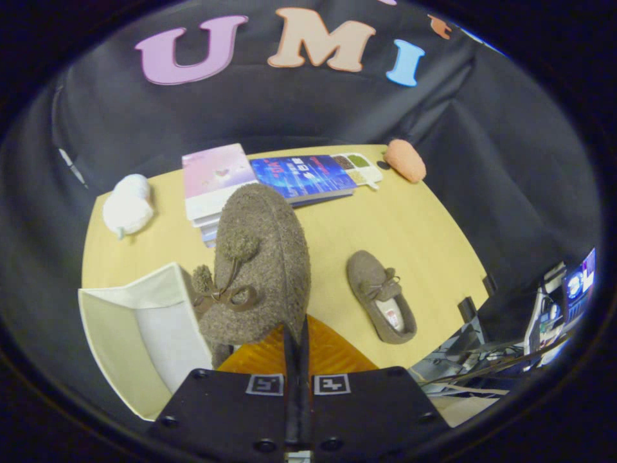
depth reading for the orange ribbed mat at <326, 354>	9 centimetres
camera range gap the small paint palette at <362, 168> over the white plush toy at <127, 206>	32 centimetres
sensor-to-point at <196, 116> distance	52 centimetres
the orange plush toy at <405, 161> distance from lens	64 centimetres
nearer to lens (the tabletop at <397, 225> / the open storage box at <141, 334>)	the open storage box
